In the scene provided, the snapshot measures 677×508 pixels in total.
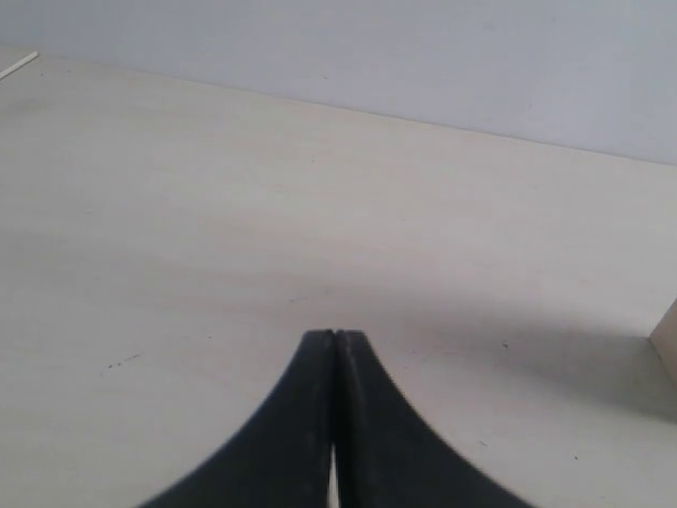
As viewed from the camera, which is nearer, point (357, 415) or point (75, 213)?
point (357, 415)

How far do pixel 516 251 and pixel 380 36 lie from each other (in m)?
0.301

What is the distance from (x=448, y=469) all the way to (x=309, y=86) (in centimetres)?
62.9

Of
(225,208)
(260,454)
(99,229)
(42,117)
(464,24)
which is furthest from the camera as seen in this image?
(464,24)

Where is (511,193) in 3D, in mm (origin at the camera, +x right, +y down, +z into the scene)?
(183, -64, 563)

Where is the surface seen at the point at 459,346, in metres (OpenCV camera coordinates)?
(0.084, 0.064, 0.376)

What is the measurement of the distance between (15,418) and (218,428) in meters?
0.104

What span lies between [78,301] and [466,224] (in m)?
0.331

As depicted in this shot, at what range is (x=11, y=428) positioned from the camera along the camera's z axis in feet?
0.918

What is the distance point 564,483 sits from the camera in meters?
0.307

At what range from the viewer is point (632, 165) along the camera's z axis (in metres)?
0.669

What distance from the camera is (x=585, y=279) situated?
1.518 ft

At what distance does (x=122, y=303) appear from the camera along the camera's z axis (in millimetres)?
357

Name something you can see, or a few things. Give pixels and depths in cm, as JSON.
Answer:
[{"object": "pale wooden cube", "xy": [672, 339], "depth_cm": 39.1}]

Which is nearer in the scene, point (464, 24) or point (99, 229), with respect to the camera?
point (99, 229)

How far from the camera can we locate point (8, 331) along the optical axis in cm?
32.5

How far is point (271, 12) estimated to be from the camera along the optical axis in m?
0.599

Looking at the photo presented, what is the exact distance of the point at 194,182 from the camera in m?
0.484
